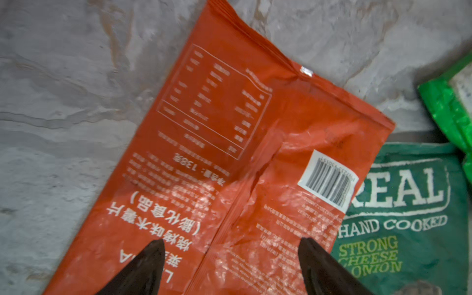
**Question:** Say whether the arm needs to shift left or right to align with the orange-red bag @ (244, 163).
**Answer:** Right.

**Question:** Would a 4.2 centimeters advance of the TCP along its approach vector fall short of the orange-red bag @ (244, 163)? Write 1 for yes and 0 for no.
**Answer:** 1

**Question:** How far ahead of the fingertips is the dark green bag @ (402, 243), measured along the gripper's pointing direction? (Unit: cm)
**Answer:** 4.3 centimeters.

**Question:** does the gripper need to shift right to line up with the dark green bag @ (402, 243)
Write 1 for yes and 0 for no.
**Answer:** 1

